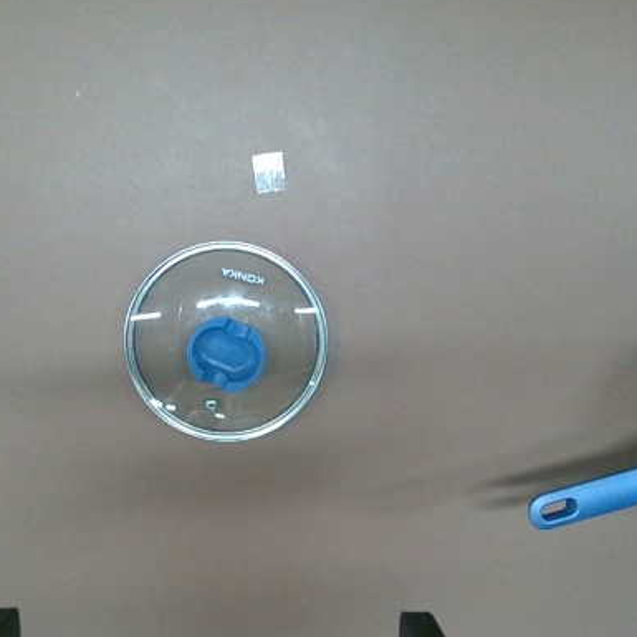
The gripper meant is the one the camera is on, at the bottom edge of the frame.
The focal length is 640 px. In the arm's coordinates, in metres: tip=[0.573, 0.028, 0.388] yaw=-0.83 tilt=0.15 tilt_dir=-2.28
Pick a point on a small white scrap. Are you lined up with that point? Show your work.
Small white scrap: at (268, 166)
Spot straight below the gripper: (231, 356)
Offset right in the picture: about 0.035 m
Offset up in the picture: about 0.146 m
Picture right, in the arm's axes = (cos(yaw), sin(yaw)) = (cos(-0.83), sin(-0.83)) = (0.675, -0.738)
Picture up, in the arm's axes = (-sin(yaw), cos(yaw)) = (0.738, 0.675)
Move = offset right * picture right + offset up * picture up = 0.035 * (0.675, -0.738) + 0.146 * (0.738, 0.675) = (0.131, 0.073) m
Target = tip + move = (0.573, 0.028) + (0.131, 0.073) = (0.704, 0.101) m
Length of the move = sqrt(0.131^2 + 0.073^2) = 0.150 m
Lined up (within 0.02 m)? 0.150 >= 0.02, so no
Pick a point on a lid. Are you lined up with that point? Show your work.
Lid: at (224, 333)
Spot straight below the gripper: (231, 356)
Offset right in the picture: about -0.004 m
Offset up in the picture: about 0.018 m
Picture right, in the arm's axes = (cos(yaw), sin(yaw)) = (cos(-0.83), sin(-0.83)) = (0.675, -0.738)
Picture up, in the arm's axes = (-sin(yaw), cos(yaw)) = (0.738, 0.675)
Move = offset right * picture right + offset up * picture up = -0.004 * (0.675, -0.738) + 0.018 * (0.738, 0.675) = (0.011, 0.015) m
Target = tip + move = (0.573, 0.028) + (0.011, 0.015) = (0.584, 0.043) m
Length of the move = sqrt(0.011^2 + 0.015^2) = 0.019 m
Lined up (within 0.02 m)? 0.019 < 0.02, so yes
